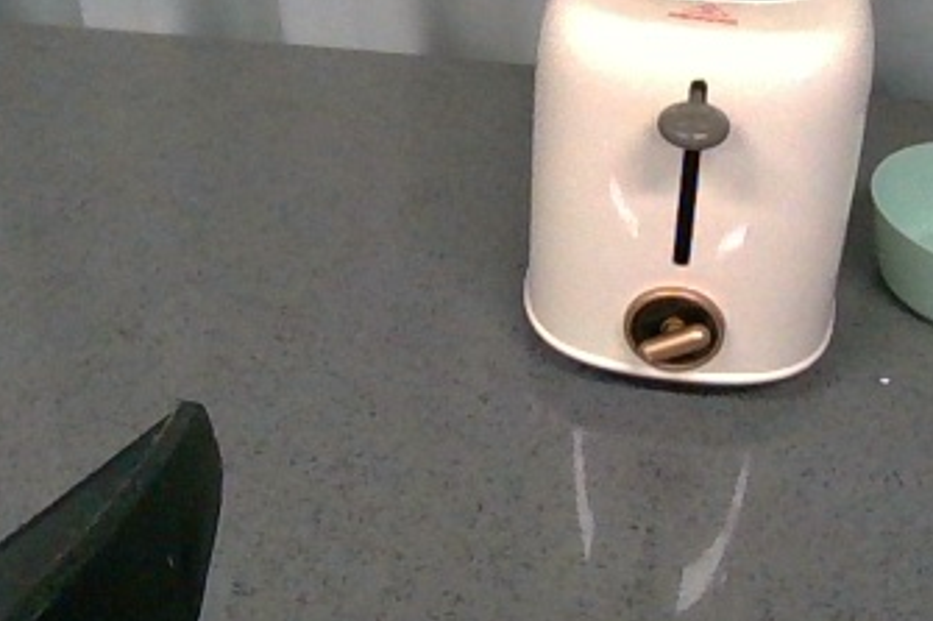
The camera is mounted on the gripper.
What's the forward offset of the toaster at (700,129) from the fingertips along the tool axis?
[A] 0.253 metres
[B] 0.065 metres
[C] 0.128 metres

A

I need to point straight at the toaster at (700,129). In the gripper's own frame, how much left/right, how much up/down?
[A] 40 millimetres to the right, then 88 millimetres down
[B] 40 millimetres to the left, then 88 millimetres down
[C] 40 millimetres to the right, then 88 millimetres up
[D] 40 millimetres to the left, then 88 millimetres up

A

